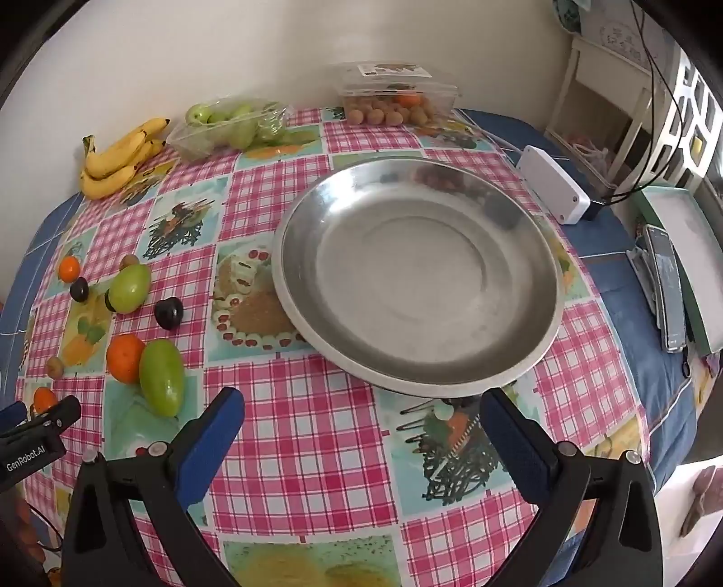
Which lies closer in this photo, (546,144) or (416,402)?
(416,402)

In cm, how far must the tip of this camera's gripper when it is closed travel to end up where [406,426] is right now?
6.4

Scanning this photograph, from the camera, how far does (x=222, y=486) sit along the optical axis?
0.474 ft

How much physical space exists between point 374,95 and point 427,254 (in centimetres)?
25.6

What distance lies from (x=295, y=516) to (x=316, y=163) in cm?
35.4

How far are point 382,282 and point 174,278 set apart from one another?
201 millimetres

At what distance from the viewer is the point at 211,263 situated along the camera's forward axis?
23.5 centimetres

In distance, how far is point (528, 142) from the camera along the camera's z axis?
382mm

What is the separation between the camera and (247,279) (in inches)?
8.87

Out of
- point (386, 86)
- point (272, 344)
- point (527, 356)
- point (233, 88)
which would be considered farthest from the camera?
point (233, 88)

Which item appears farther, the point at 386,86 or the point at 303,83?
the point at 303,83

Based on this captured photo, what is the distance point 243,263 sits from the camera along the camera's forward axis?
9.18 inches

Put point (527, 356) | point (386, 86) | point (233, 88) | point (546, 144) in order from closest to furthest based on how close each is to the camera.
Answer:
point (527, 356) < point (386, 86) < point (233, 88) < point (546, 144)

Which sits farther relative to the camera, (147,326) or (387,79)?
(387,79)

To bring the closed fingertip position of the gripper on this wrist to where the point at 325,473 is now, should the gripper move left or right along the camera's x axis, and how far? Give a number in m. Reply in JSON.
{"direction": "left", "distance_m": 0.023}

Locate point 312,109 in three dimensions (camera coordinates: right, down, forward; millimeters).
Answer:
(-88, -370, 407)

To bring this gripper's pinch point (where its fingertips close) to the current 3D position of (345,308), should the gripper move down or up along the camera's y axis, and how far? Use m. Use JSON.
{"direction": "up", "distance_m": 0.038}

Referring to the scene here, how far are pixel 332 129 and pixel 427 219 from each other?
241 millimetres

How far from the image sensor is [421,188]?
0.264 m

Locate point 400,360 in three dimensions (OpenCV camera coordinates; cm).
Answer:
(2.8, 3.5, 19.0)

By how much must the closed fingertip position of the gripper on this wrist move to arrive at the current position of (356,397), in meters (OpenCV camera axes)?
(-0.003, 0.022, 0.050)

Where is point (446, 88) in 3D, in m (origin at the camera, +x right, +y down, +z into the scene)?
(0.126, -0.322, 0.293)

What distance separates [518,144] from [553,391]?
0.426 meters

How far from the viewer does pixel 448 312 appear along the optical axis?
21.0cm

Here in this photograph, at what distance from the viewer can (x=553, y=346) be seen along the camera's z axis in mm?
194

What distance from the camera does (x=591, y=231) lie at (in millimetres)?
268
